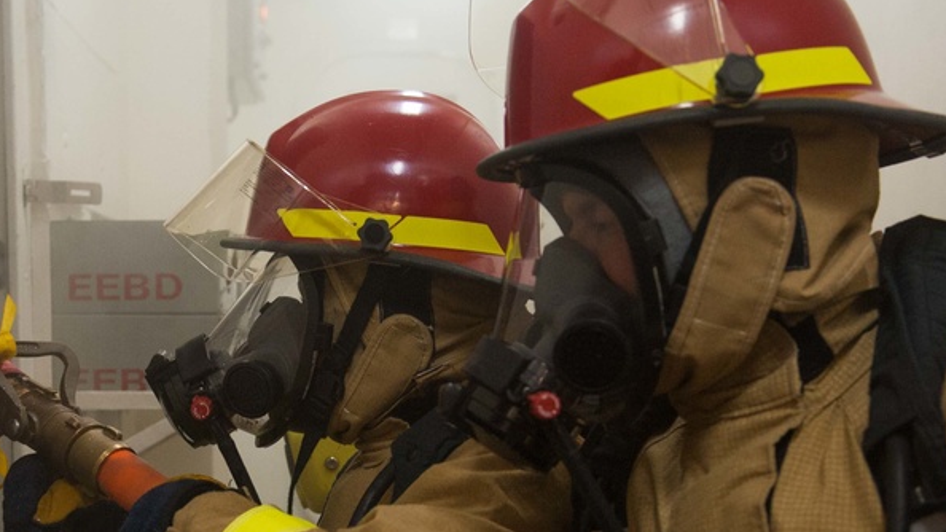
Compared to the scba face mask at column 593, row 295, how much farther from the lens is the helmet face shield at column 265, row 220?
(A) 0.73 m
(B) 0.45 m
B

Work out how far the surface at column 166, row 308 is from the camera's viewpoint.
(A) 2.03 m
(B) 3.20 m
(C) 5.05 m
A

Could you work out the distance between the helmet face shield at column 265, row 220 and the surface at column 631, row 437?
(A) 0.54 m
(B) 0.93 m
A

